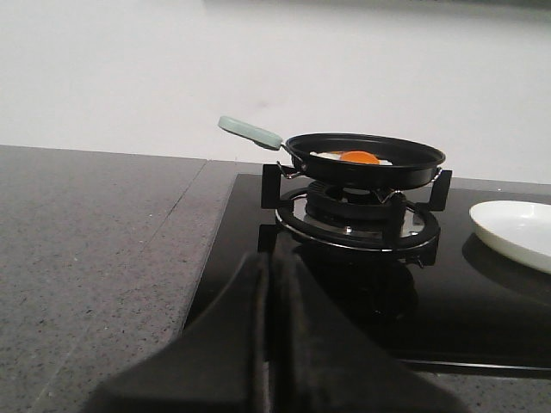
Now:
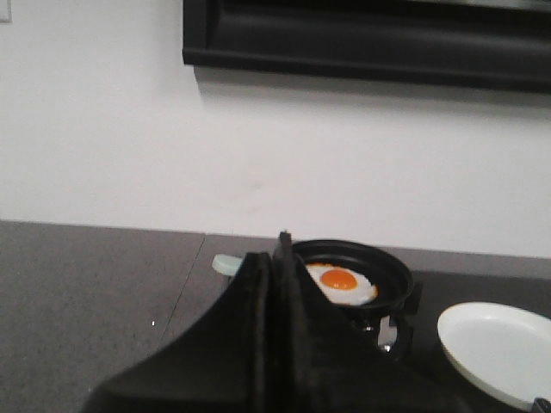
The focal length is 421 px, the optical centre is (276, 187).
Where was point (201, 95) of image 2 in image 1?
[201, 0]
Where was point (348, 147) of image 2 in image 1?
[361, 60]
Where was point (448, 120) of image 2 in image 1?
[470, 29]
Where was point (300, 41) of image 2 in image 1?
out of view
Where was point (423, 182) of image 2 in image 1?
[441, 101]
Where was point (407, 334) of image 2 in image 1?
[436, 224]
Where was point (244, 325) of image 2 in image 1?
on the gripper
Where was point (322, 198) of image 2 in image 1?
[332, 119]
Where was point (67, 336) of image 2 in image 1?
[52, 222]
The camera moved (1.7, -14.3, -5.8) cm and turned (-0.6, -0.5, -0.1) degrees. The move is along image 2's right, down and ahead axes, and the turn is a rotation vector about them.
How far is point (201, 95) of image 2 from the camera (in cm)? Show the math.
In image 1: (201, 0)
Lens distortion: small
With the camera's turn undone = (201, 0) rotated by (0.6, 0.5, 0.1) degrees = (205, -5)
Shift in y = -5 - 95 = -100 px
Pixels from centre = -5 - 187 = -192 px
Depth = (focal length * move down - pixels from centre * move ahead) / shift = (421 * (-14.3) - (-192) * (-5.8)) / (-100) = (-6020.3 - 1113.6) / (-100) = -7133.9 / (-100) = 71.3 cm
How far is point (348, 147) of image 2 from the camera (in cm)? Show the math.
In image 1: (361, 60)
Lens distortion: small
With the camera's turn undone = (361, 60) rotated by (0.6, 0.5, 0.1) degrees = (365, 55)
Shift in y = 55 - 147 = -92 px
Pixels from centre = 55 - 187 = -132 px
Depth = (focal length * move down - pixels from centre * move ahead) / shift = (421 * (-14.3) - (-132) * (-5.8)) / (-92) = (-6020.3 - 765.6) / (-92) = -6785.9 / (-92) = 73.8 cm
